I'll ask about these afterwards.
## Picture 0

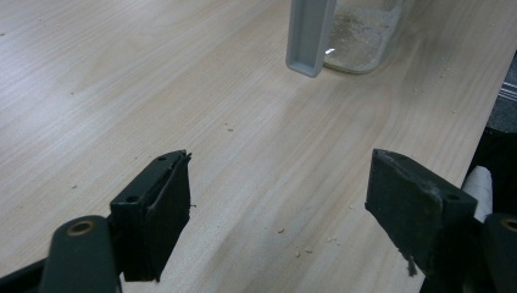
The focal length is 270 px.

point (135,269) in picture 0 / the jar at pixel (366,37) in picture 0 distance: 0.224 m
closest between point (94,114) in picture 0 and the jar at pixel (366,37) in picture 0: point (94,114) in picture 0
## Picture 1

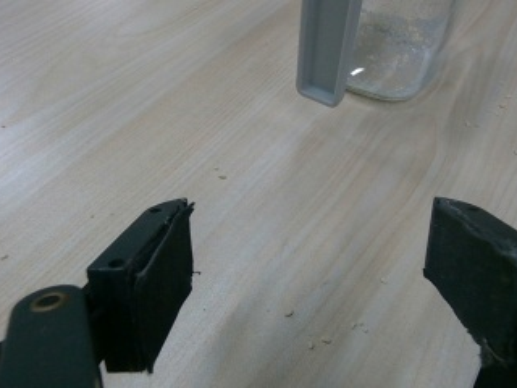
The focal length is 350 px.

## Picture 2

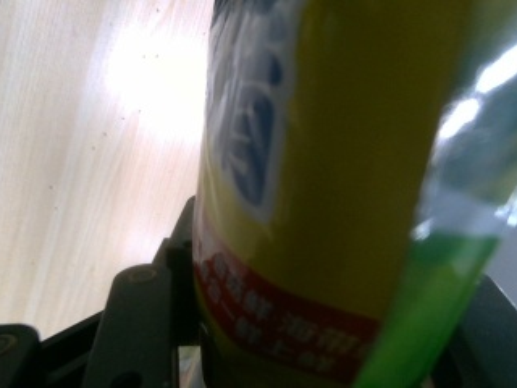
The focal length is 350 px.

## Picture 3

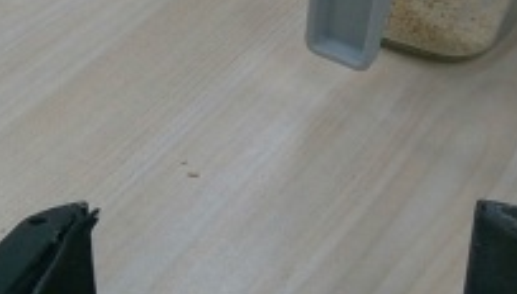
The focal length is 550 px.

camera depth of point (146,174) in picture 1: 0.171 m
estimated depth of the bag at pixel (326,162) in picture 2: 0.049 m
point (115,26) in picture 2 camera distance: 0.229 m
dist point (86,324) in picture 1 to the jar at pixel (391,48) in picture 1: 0.220 m
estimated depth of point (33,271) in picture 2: 0.235 m
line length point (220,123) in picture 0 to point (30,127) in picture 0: 0.130 m
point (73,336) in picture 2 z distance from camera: 0.066 m
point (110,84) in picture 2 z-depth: 0.243 m
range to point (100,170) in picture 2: 0.266 m
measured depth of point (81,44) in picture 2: 0.208 m
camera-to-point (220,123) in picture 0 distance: 0.172 m
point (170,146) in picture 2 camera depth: 0.358 m
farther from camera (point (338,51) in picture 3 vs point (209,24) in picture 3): point (209,24) in picture 3
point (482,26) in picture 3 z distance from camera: 0.192 m
